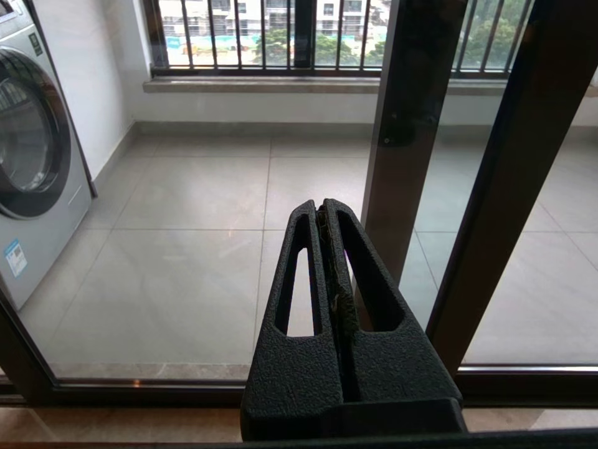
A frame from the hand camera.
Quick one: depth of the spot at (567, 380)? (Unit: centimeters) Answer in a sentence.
In camera coordinates, the spot at (567, 380) has a depth of 88.0 cm.

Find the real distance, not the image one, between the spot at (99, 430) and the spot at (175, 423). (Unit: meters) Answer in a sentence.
A string stretched from the spot at (99, 430) to the spot at (175, 423) would measure 0.182 m.

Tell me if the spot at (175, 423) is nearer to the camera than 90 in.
Yes.

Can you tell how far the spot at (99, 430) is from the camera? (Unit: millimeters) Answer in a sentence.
From where the picture was taken, the spot at (99, 430) is about 943 mm away.

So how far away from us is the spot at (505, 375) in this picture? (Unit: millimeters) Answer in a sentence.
Measured from the camera, the spot at (505, 375) is 867 mm away.

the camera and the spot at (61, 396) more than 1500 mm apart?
No.

